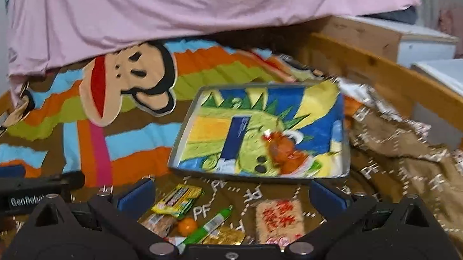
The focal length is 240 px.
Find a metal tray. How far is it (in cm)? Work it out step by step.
Location: (182, 138)
Endpoints: (177, 135), (344, 127)
Size in pixels = √((344 - 177)² + (135 - 127)²) = 167 px
Real size ≈ 36.5 cm
Depth = focal length × real size / size in pixels = 240 × 36.5 / 167 = 52.5 cm
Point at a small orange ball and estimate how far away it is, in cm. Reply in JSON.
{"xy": [187, 225], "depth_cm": 35.9}
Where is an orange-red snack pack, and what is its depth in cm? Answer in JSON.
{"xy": [285, 154], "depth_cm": 43.5}
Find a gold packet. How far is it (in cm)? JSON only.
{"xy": [226, 236], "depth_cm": 35.0}
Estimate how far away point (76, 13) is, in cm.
65.3
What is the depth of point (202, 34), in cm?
70.5
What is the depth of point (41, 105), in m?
0.59
